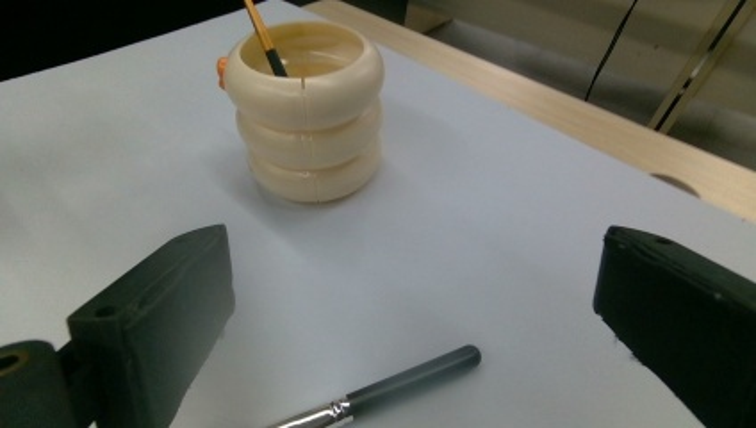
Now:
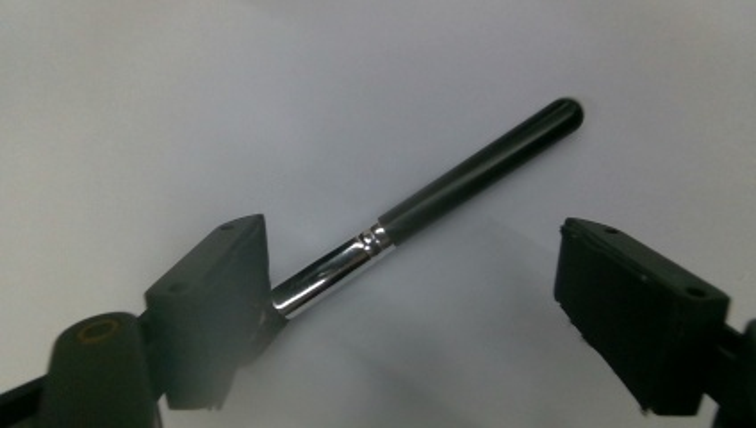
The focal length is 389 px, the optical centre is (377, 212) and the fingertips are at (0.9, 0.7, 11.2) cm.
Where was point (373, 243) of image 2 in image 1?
[340, 412]
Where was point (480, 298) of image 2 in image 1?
out of view
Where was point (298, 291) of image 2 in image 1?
out of view
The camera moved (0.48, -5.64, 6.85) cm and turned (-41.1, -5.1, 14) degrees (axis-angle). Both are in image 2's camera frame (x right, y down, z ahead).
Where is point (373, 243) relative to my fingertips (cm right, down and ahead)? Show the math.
Same point in image 1: (340, 412)
Lens distortion: small
Corrected for the turn = (340, 412) rotated by (41.1, 5.1, -14) degrees = (389, 117)
Shift in y = 117 - 243 = -126 px
Pixels from centre = 117 - 212 = -95 px
Depth = (focal length * move down - pixels from centre * move ahead) / shift = (389 * (-5.64) - (-95) * 6.85) / (-126) = (-2193.96 - (-650.75)) / (-126) = -1543.21 / (-126) = 12.2 cm
Right of the camera = (x - centre x) * depth / focal length = (373 - 377) * 12.2 / 389 = -0.1 cm
Down from the camera = (y - centre y) * depth / focal length = (243 - 212) * 12.2 / 389 = 1.0 cm
From the fingertips = (right, down, depth) - fingertips = (-0.1, 1.0, 12.2) - (0.9, 0.7, 11.2) = (-1.0, 0.3, 1.0) cm
Between the fingers? maybe
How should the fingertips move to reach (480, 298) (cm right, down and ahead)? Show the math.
Same point in image 1: out of view, so can't triangulate
Estimated depth ≈ 13.3 cm
Right of the camera = (x - centre x) * depth / focal length = (480 - 377) * 13.3 / 389 = 3.5 cm
Down from the camera = (y - centre y) * depth / focal length = (298 - 212) * 13.3 / 389 = 2.9 cm
From the fingertips = (right, down, depth) - fingertips = (3.5, 2.9, 13.3) - (0.9, 0.7, 11.2) = (2.6, 2.2, 2.1) cm
Between the fingers? no
